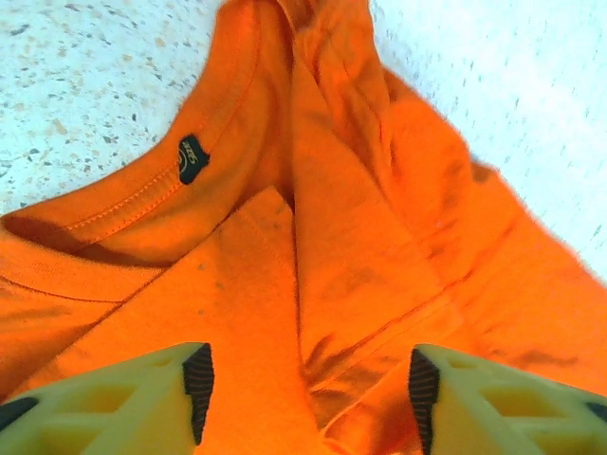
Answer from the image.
Tell me the x, y, z offset in inches from the gripper's fingertips to the small dark label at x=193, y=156, along camera axes x right, y down, z forward.
-2.0, -2.6, 3.0
